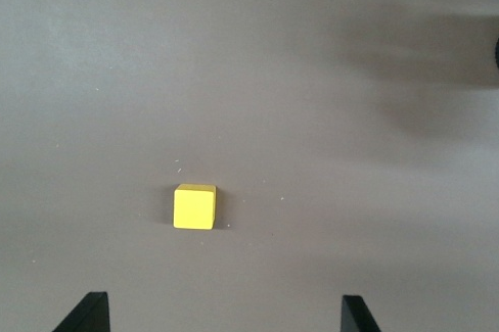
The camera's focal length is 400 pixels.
How far is the block seen at (194, 208) from where the fingertips are in mm?
331 mm
